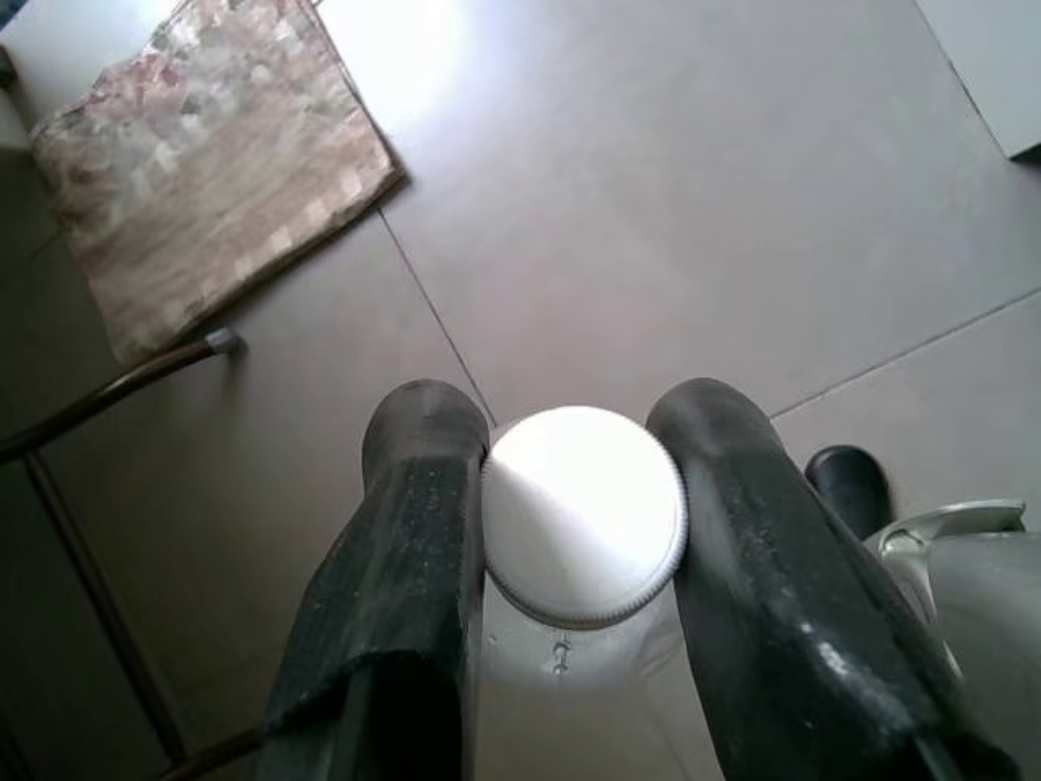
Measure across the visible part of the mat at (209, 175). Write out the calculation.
Physical size ≈ 30.0 cm
Edges: (129, 59), (274, 269)
Size in pixels = sqrt((274 - 129)^2 + (269 - 59)^2) = 255 px
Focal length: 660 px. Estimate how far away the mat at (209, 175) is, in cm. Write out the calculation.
Distance = focal length * physical size / size in pixels = 660 * 30.0 / 255 = 77.6 cm
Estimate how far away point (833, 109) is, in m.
0.58
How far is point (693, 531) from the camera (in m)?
0.08
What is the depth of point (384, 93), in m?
0.67
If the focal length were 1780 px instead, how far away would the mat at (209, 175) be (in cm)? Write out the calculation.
Distance = focal length * physical size / size in pixels = 1780 * 30.0 / 255 = 209.4 cm
